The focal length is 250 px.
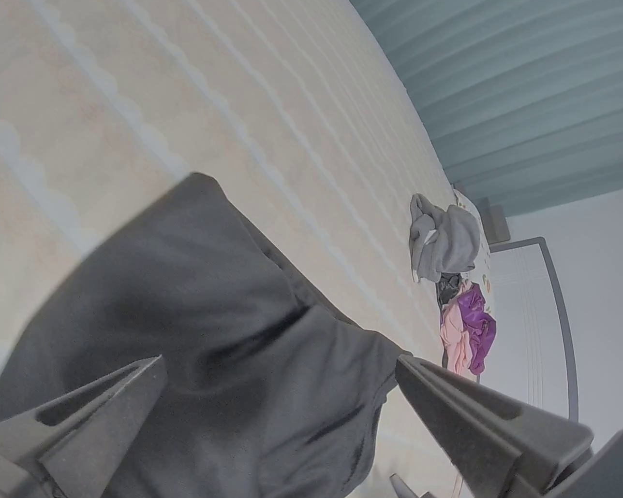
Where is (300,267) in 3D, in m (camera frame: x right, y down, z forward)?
(-0.010, 0.017, 0.231)

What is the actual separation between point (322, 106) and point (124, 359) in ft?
1.197

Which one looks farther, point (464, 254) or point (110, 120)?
point (464, 254)

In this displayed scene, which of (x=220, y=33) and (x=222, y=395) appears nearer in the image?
(x=222, y=395)

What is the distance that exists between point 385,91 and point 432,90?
0.827 m

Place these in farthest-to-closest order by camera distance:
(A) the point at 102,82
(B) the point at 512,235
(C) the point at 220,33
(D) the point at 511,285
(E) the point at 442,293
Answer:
(B) the point at 512,235
(D) the point at 511,285
(E) the point at 442,293
(C) the point at 220,33
(A) the point at 102,82

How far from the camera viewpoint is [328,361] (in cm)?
21.4

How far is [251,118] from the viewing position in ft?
0.711

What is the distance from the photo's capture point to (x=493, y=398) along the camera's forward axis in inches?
2.18

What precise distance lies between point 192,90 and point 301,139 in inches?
5.17

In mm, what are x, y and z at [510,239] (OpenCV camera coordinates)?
(1261, -53, 1370)

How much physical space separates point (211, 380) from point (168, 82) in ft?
0.721

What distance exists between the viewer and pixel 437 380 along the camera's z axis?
7.3cm

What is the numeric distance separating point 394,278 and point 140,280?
35.7cm

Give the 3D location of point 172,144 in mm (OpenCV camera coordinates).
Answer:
(-97, -75, 153)

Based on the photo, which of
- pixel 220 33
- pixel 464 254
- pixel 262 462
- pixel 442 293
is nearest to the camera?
pixel 262 462

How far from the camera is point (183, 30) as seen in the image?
0.168 meters

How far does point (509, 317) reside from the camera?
1.032m

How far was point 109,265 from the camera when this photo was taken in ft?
0.344

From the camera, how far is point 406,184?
1.811 feet

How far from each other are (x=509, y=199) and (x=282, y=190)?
6.240ft

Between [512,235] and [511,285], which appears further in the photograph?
[512,235]

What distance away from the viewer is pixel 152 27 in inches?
5.64
